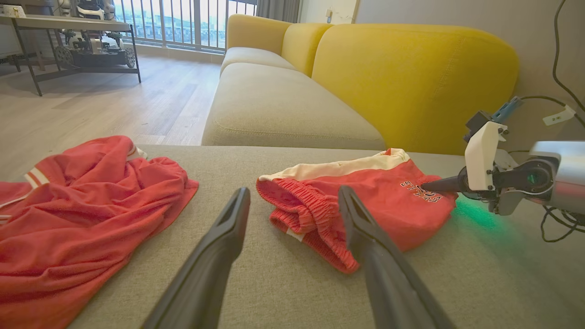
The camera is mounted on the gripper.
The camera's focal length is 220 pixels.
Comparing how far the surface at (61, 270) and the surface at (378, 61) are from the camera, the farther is the surface at (378, 61).
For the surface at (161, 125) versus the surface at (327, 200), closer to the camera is the surface at (327, 200).
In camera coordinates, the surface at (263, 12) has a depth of 3.13 m.
